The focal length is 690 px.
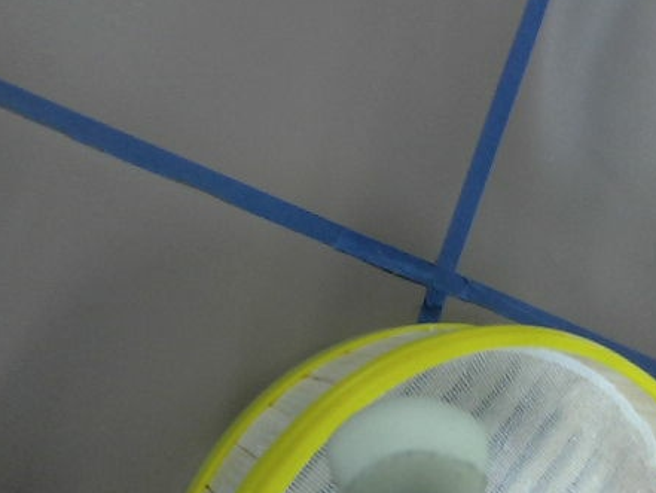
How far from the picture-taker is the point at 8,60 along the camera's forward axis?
0.797 feet

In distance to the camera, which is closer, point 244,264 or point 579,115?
point 244,264

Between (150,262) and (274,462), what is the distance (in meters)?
0.090

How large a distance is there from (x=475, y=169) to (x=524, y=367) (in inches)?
3.61

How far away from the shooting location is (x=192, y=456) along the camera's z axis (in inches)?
9.92

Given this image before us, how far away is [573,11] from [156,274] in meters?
0.232

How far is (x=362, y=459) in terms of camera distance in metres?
0.153

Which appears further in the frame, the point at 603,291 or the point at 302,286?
the point at 603,291

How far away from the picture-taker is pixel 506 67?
31.5 centimetres

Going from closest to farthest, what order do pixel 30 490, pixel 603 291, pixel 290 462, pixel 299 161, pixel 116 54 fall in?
pixel 290 462, pixel 30 490, pixel 116 54, pixel 299 161, pixel 603 291

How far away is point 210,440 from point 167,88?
13.2cm

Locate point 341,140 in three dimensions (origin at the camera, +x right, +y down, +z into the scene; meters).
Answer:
(0.006, -0.043, 0.284)

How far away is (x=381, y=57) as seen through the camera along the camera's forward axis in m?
0.293

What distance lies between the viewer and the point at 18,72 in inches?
9.59

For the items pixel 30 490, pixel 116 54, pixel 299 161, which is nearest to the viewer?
pixel 30 490

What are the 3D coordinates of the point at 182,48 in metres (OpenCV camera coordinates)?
(-0.055, -0.075, 0.264)

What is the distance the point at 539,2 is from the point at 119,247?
222 mm

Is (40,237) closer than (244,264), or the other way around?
(40,237)

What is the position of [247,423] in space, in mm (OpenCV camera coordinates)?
(-29, 64, 248)

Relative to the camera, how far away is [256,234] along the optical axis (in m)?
0.268

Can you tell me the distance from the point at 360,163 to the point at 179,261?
0.278 feet

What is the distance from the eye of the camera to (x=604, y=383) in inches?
10.60

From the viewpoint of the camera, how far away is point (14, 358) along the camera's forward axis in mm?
235
